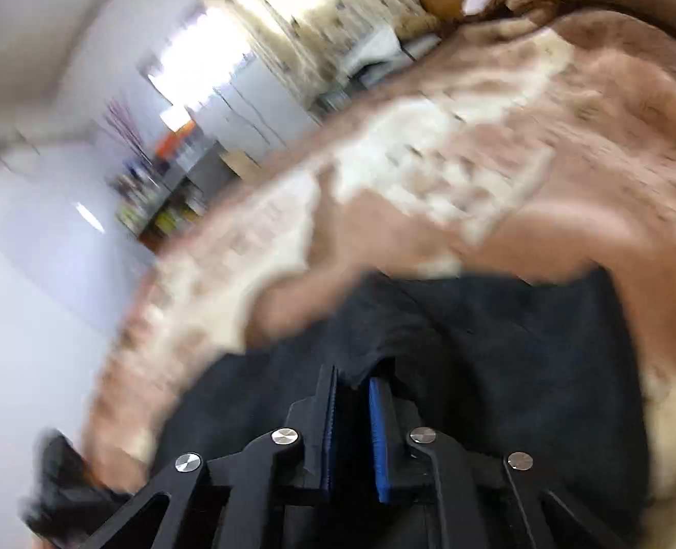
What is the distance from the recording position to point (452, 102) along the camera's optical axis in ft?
1.60

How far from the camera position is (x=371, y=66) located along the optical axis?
3.948ft

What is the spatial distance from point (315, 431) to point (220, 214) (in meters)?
1.07

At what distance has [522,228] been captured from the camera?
0.24 meters

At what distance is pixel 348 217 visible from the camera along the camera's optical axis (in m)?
0.46

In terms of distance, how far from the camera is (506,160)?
1.025 ft

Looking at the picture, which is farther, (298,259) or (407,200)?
(298,259)

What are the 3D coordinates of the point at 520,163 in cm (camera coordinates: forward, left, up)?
(29.6, -20.1, 12.8)

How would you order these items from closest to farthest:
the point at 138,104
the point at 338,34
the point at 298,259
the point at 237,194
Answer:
the point at 298,259 < the point at 237,194 < the point at 338,34 < the point at 138,104

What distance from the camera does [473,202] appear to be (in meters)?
0.31

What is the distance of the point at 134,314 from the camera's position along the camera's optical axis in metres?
0.93

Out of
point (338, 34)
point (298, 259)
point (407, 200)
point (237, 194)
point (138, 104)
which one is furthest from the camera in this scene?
point (138, 104)

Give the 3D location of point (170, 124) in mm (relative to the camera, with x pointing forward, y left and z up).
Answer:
(1538, 997, 905)

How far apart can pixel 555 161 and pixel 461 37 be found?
2.204 ft

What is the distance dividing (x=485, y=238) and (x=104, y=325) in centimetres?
186.8

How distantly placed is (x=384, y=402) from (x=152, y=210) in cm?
202.3

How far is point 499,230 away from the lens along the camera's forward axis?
260 millimetres

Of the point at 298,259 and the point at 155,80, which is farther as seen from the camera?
the point at 155,80

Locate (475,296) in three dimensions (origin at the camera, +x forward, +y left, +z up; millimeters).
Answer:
(202, -94, -14)

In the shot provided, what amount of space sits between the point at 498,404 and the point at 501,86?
523 mm

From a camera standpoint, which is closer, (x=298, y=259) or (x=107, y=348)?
(x=298, y=259)

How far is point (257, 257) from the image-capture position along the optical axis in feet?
1.93

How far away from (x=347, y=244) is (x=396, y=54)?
3.935ft
